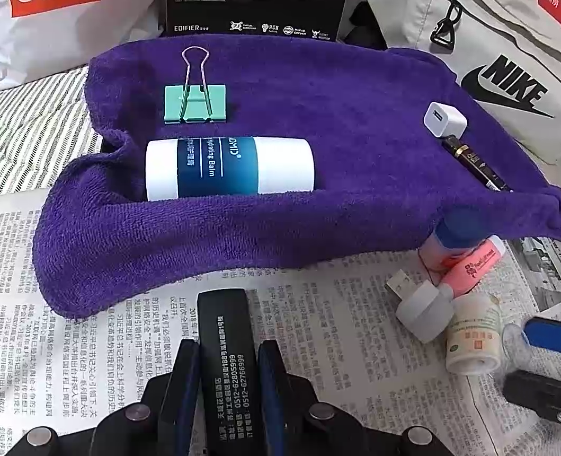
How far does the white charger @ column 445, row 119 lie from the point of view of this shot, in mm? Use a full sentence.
The depth of the white charger @ column 445, row 119 is 249 mm.
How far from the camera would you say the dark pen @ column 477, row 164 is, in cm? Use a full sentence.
Measured from the camera, the dark pen @ column 477, row 164 is 23.5 cm away.
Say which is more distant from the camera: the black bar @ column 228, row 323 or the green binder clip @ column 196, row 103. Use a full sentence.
Of the two, the black bar @ column 228, row 323 and the green binder clip @ column 196, row 103, the farther is the green binder clip.
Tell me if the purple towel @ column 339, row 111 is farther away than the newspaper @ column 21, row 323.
yes
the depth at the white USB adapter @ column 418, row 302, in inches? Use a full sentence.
From the lens, the white USB adapter @ column 418, row 302 is about 5.4 in away.
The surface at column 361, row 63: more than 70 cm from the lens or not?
no
